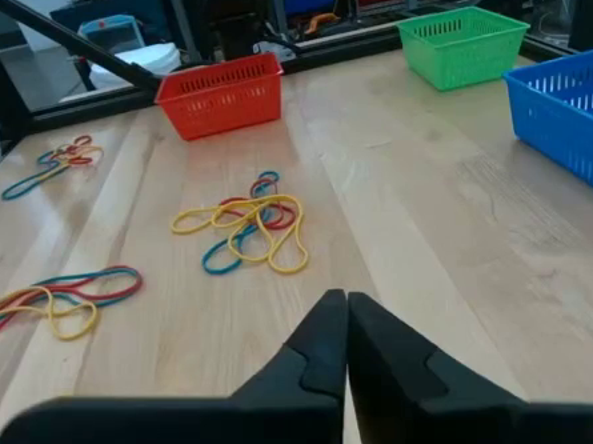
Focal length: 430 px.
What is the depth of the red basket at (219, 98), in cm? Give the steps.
True size ≈ 13.8 cm
Edge pixels: (163, 111), (280, 83)
Size in pixels = √((280 - 163)² + (111 - 83)²) = 120 px
Distance from the camera = focal length × true size / size in pixels = 430 × 13.8 / 120 = 49.5 cm
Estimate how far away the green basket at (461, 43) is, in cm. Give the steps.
True size ≈ 14.2 cm
Edge pixels: (407, 58), (523, 35)
Size in pixels = √((523 - 407)² + (58 - 35)²) = 118 px
Distance from the camera = focal length × true size / size in pixels = 430 × 14.2 / 118 = 51.7 cm
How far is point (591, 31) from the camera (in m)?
1.749
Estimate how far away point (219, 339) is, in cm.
26.3
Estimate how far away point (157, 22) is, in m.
2.588
